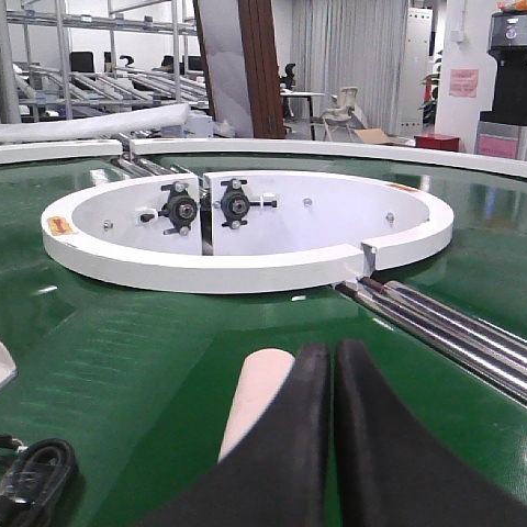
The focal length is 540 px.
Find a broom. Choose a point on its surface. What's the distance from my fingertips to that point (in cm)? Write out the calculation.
Where the fingertips would meet: at (330, 380), depth ≈ 12.0 cm
Broom: at (258, 397), depth ≈ 34.3 cm
Forward = object depth - fingertip depth = 34.3 - 12.0 = 22.3 cm
Right of the fingertips ≈ -4.5 cm
Down from the fingertips ≈ 6.7 cm
Straight-line distance = sqrt(forward^2 + right^2 + down^2) = sqrt(22.3^2 + (-4.5)^2 + 6.7^2) = 23.7 cm
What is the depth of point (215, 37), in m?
2.169
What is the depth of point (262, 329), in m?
0.558
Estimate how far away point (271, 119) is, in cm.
207.4
